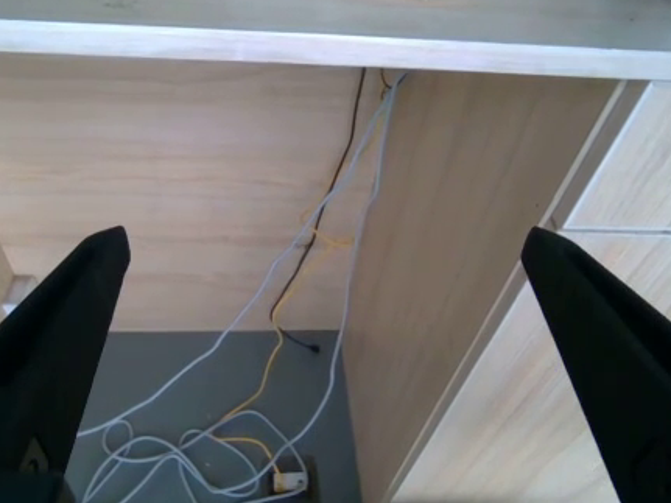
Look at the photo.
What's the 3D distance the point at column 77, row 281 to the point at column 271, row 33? 214 mm.
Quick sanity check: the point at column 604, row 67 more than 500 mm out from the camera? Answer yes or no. No.
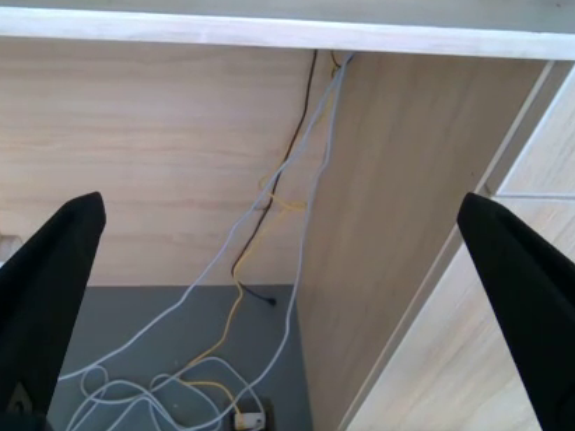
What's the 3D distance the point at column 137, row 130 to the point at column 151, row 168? 94 mm.
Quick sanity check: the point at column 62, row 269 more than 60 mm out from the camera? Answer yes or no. Yes.
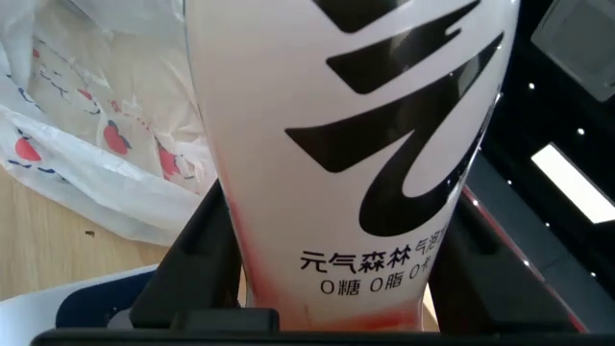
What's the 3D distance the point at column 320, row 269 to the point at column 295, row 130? 34 mm.
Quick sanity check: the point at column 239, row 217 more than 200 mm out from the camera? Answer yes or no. No.
